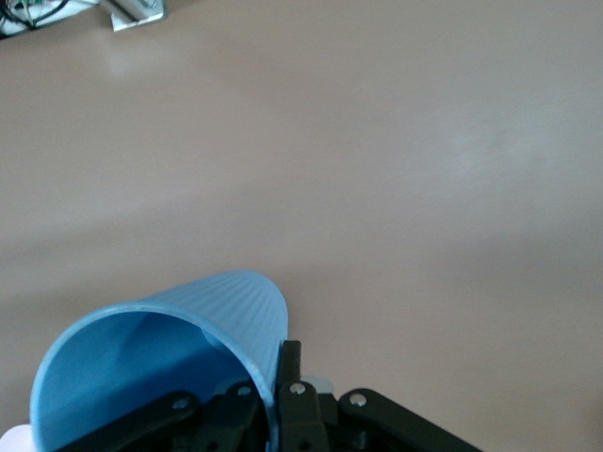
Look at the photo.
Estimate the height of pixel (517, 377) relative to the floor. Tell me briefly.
Measured up from the floor, pixel (517, 377) is at 0 millimeters.

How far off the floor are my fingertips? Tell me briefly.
The fingertips are 342 millimeters off the floor.

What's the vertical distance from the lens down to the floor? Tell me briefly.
The camera is 500 millimeters above the floor.

